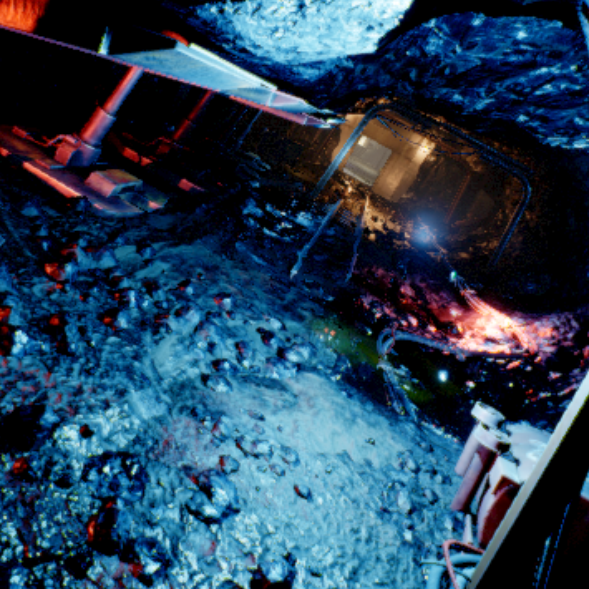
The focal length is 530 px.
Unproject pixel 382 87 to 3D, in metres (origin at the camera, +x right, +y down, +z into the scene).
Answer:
(1.23, -2.92, 7.07)

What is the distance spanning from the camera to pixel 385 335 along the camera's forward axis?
25.8 ft

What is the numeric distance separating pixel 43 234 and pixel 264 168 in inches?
391

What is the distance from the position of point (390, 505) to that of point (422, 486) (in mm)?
545

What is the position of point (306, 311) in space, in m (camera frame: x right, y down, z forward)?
(0.14, 0.16, 6.88)

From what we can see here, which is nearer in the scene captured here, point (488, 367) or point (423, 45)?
point (423, 45)

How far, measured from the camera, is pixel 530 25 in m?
5.72

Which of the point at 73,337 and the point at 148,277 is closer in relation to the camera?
the point at 73,337

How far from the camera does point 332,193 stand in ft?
60.3

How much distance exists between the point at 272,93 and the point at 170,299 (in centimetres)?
230

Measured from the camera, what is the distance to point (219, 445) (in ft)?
11.8

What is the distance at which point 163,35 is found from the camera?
6.43ft

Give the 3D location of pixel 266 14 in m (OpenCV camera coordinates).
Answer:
(-0.12, -1.23, 2.15)

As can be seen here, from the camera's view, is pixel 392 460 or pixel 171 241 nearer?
pixel 392 460

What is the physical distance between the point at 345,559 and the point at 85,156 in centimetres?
528

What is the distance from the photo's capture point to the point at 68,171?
20.3 ft

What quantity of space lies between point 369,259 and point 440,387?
14.7 feet

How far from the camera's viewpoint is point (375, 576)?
343cm

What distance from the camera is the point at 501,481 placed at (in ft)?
13.0

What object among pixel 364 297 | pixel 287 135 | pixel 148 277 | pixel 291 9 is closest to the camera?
pixel 291 9

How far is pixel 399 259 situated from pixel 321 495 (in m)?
9.54

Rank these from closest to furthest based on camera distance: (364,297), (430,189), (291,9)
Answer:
(291,9) < (364,297) < (430,189)

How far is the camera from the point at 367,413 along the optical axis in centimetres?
520
